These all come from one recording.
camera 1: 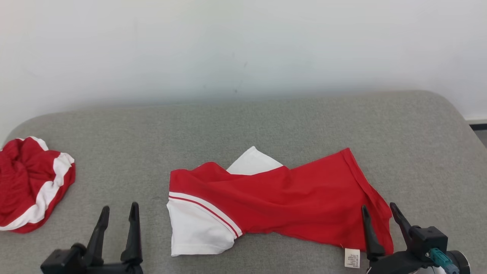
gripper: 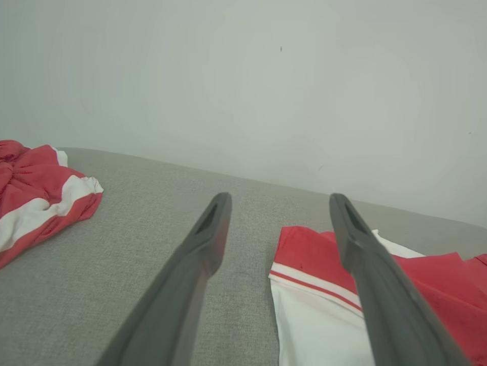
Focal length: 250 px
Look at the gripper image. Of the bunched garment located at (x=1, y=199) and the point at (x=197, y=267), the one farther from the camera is the bunched garment located at (x=1, y=199).
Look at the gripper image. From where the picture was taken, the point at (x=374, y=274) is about 6.7 cm away.
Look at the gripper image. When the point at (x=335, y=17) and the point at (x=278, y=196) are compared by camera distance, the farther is the point at (x=335, y=17).
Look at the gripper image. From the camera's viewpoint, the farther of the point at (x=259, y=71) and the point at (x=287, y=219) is the point at (x=259, y=71).
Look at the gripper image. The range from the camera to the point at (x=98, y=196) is 33.3 cm.
